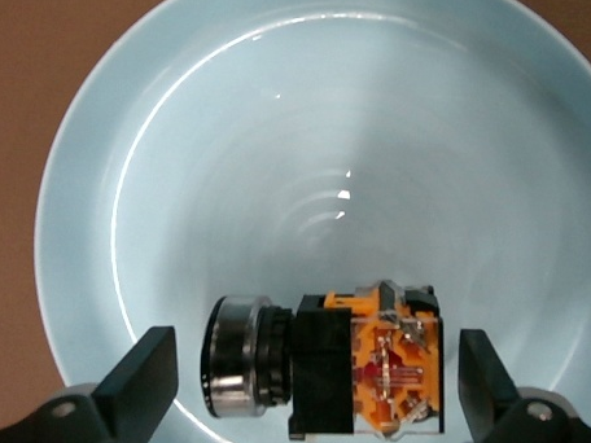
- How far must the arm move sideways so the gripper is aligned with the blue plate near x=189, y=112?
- Left: 0.040 m.
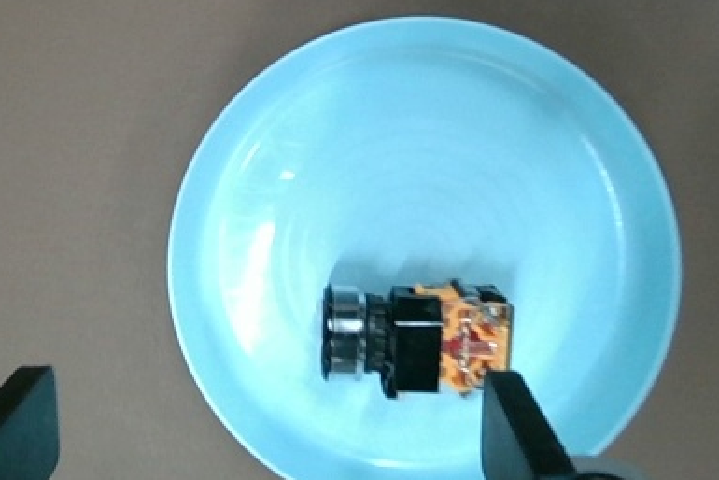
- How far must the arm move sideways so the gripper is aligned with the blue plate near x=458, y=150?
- Right: 0.065 m.
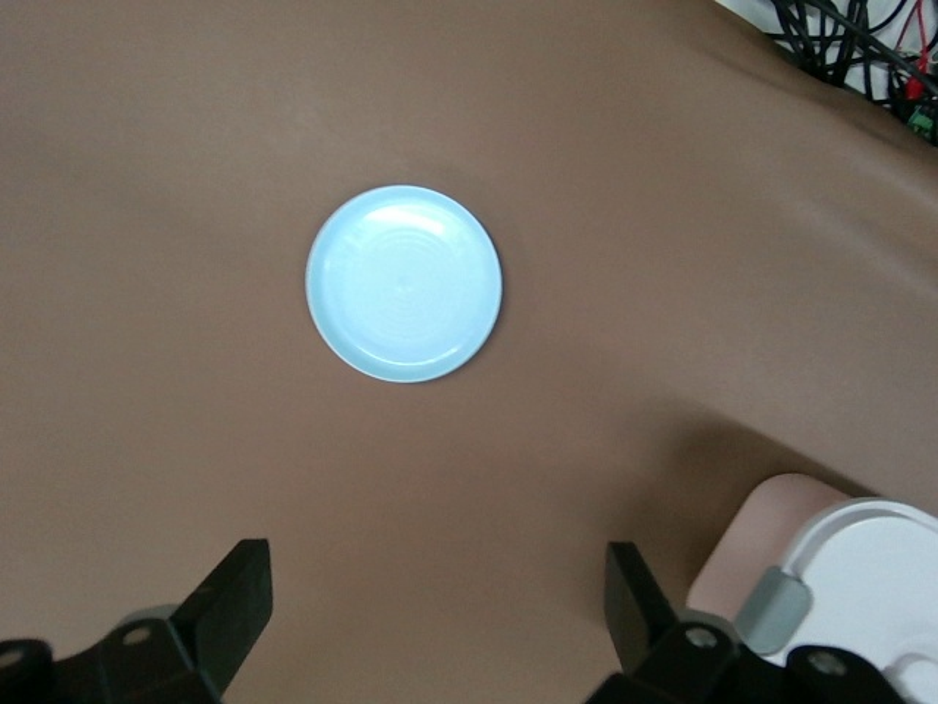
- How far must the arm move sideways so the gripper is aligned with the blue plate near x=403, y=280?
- Left: 0.058 m.
